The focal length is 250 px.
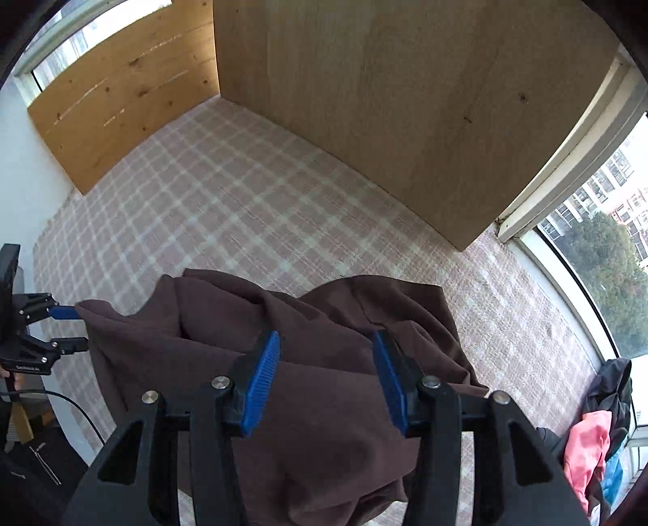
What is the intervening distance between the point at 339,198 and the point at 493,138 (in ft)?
0.710

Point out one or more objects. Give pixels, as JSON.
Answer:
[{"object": "brown garment", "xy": [325, 404]}]

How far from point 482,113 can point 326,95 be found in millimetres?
213

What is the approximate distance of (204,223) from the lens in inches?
12.51

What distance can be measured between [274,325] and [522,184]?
28.5cm

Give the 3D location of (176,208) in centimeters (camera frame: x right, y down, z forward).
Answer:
(-22.7, -9.4, 32.6)

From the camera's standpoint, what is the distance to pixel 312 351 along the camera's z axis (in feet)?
0.677

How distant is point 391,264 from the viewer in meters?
0.304

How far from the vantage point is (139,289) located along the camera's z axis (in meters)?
0.280

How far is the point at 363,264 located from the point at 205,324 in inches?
7.53

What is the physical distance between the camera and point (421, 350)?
0.778 ft

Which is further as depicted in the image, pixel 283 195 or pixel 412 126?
pixel 283 195

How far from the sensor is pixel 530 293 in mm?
294

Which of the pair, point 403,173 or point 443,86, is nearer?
point 443,86

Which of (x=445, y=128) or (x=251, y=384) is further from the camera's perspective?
(x=445, y=128)

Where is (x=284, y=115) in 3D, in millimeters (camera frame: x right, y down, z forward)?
(-69, -271, 374)

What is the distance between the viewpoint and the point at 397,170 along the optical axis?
307 millimetres

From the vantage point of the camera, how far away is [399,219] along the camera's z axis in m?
0.328
